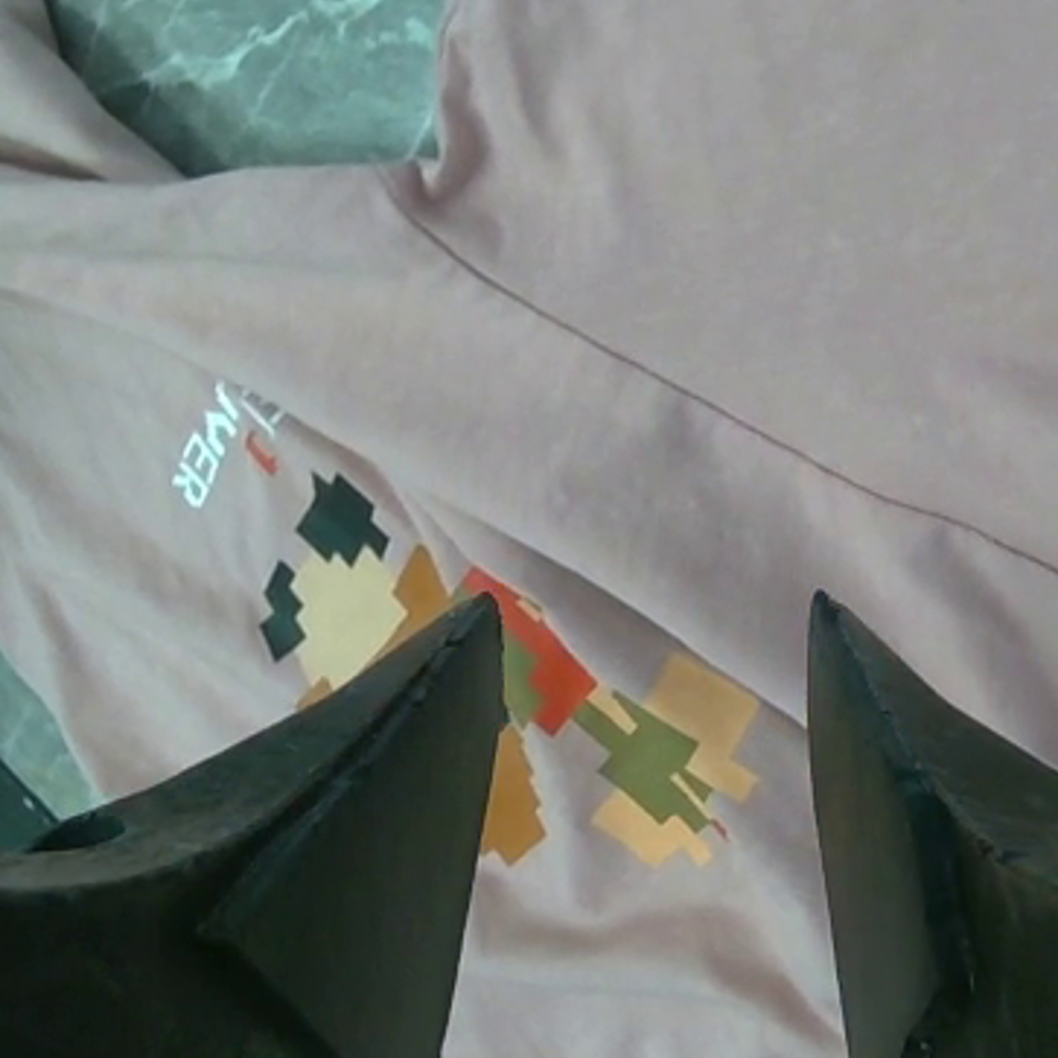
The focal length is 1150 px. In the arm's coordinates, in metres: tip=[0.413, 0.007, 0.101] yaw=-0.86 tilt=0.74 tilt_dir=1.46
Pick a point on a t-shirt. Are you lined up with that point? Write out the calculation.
T-shirt: pixel (942, 214)
Spot straight below the gripper: (911, 443)
Gap right in the picture ≈ 0.003 m
Gap up in the picture ≈ 0.043 m
Picture right, in the arm's axes = (cos(yaw), sin(yaw)) = (cos(-0.86), sin(-0.86)) = (0.652, -0.758)
Picture up, in the arm's axes = (-sin(yaw), cos(yaw)) = (0.758, 0.652)
Move = gap right · picture right + gap up · picture up = 0.003 · (0.652, -0.758) + 0.043 · (0.758, 0.652) = (0.035, 0.026) m
New position = tip + move = (0.413, 0.007) + (0.035, 0.026) = (0.448, 0.033) m
Distance to move = √(0.035² + 0.026²) = 0.044 m
Lined up (within 0.02 m)? 0.044 ≥ 0.02, so no
